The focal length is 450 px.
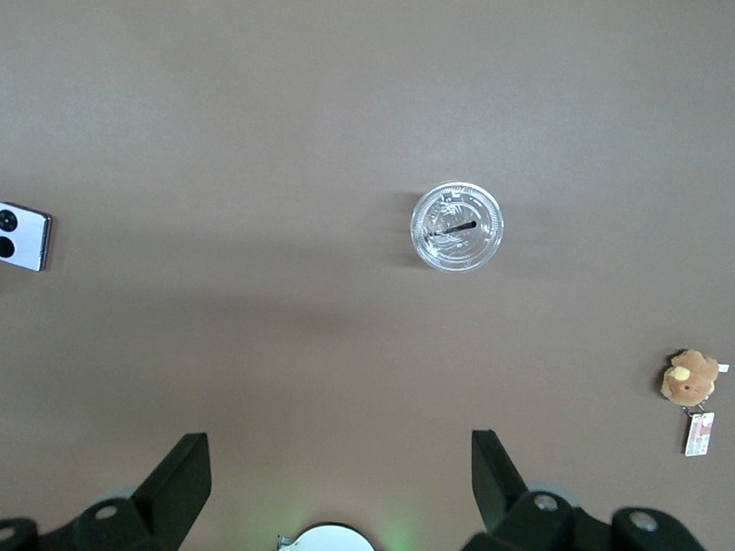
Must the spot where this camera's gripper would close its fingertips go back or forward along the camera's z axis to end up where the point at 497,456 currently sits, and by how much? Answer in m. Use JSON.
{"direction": "back", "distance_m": 0.036}

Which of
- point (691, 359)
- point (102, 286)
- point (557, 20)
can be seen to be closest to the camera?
point (557, 20)

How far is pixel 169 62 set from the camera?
0.597 metres

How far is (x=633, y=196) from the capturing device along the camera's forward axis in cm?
59.2

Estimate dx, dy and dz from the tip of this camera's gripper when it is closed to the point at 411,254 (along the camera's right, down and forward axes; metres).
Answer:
(0.069, -0.092, 0.463)

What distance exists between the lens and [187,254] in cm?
64.8

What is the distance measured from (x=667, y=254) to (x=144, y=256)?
0.743m

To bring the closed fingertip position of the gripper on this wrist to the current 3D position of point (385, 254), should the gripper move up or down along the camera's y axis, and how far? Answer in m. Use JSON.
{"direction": "up", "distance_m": 0.092}

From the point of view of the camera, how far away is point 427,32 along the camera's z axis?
569 millimetres

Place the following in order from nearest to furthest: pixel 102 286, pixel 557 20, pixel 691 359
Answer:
pixel 557 20 < pixel 691 359 < pixel 102 286

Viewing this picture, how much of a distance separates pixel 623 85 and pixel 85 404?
915 mm

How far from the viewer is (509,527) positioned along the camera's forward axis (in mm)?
96

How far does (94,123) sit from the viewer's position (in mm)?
619

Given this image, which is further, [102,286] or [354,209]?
[102,286]

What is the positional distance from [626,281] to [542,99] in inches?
10.84

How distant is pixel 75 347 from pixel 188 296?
8.23 inches

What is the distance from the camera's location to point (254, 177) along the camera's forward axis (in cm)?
61.9

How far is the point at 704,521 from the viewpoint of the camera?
2.223 ft

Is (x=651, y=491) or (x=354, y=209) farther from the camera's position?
(x=651, y=491)

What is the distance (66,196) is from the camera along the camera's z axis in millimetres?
643

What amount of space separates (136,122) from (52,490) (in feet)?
2.060

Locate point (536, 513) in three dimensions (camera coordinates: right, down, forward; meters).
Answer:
(0.038, 0.054, 0.100)

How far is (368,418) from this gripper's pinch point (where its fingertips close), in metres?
0.539

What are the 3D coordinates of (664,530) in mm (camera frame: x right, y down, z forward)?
(61, 53, 91)

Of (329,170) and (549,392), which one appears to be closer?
(329,170)

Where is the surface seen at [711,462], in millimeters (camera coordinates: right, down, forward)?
(510, 276, 658)

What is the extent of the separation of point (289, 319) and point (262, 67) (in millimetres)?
351
